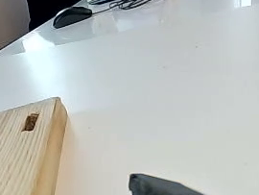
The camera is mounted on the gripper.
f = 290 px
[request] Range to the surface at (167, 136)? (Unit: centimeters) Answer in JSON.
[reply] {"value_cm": 23.8}
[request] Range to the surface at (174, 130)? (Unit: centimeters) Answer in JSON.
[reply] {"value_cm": 24.2}
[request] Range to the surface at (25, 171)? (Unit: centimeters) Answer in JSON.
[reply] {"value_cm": 18.7}
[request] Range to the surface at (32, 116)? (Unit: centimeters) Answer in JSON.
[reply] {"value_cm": 27.6}
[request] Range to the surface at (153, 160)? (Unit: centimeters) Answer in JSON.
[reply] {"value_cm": 21.3}
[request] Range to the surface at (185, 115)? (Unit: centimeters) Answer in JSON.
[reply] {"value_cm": 25.9}
